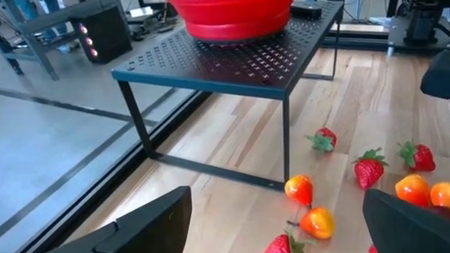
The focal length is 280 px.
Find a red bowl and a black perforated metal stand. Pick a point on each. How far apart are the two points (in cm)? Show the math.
Red bowl: pixel (221, 21), depth ~ 32.0 cm
Black perforated metal stand: pixel (256, 69), depth ~ 29.5 cm
Gap across the image ~ 7.5 cm
Depth gap = 32.0 - 29.5 = 2.5 cm
Total distance = sqrt(gap across the image**2 + depth gap**2) = sqrt(7.5**2 + 2.5**2) = 7.9 cm
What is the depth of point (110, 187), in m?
0.364
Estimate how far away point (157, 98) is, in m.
2.320
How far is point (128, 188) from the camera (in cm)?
37.0
